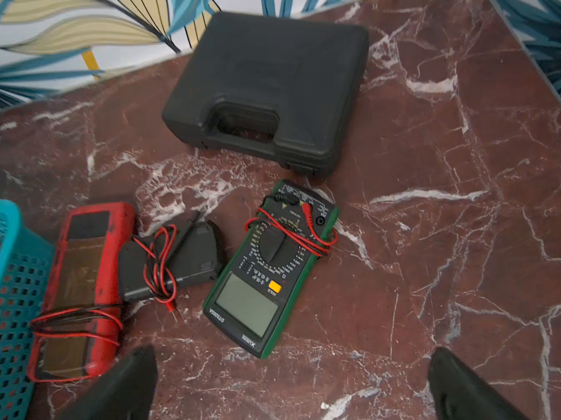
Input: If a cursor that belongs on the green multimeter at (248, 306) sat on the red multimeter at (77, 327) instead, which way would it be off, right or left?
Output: left
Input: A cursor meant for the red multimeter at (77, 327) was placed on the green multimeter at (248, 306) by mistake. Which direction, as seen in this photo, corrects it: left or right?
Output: left
